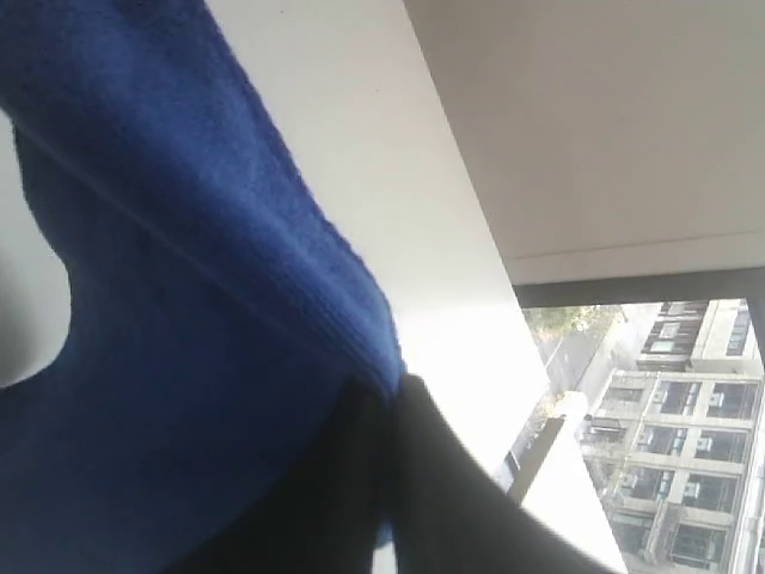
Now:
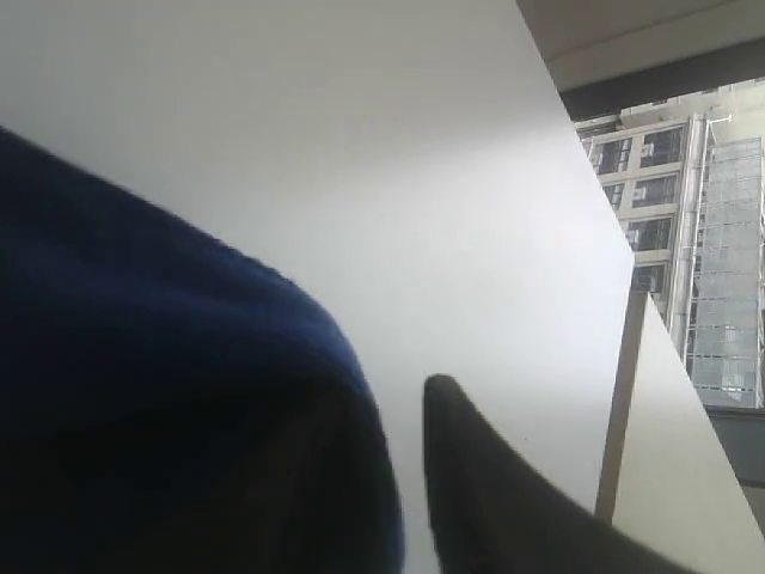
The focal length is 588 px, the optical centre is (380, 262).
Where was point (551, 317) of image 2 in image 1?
[451, 370]
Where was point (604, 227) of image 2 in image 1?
[513, 341]
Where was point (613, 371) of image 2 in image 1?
[500, 436]
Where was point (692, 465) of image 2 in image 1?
out of view
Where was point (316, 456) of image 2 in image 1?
on the gripper
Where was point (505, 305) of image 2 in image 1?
[415, 344]
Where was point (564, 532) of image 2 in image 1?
on the gripper
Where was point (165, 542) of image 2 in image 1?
on the gripper
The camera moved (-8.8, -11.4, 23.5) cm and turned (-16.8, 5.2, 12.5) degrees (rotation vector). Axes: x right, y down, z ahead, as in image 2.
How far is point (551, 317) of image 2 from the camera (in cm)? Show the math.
Match in image 1: (451, 370)
Lens distortion: small
Corrected for the turn = (451, 370) rotated by (16.8, -5.2, -12.5) degrees = (400, 185)
Shift in x = 400 - 551 = -151 px
Pixels from centre = 400 - 380 = 20 px
Depth = (focal length × move right - pixels from centre × move ahead) / shift = (588 × (-8.8) - 20 × 23.5) / (-151) = (-5174.4 - 470) / (-151) = -5644.4 / (-151) = 37.4 cm
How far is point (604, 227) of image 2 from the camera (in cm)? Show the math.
Match in image 1: (513, 341)
Lens distortion: small
Corrected for the turn = (513, 341) rotated by (16.8, -5.2, -12.5) degrees = (454, 144)
Shift in x = 454 - 604 = -150 px
Pixels from centre = 454 - 380 = 74 px
Depth = (focal length × move right - pixels from centre × move ahead) / shift = (588 × (-8.8) - 74 × 23.5) / (-150) = (-5174.4 - 1739) / (-150) = -6913.4 / (-150) = 46.1 cm
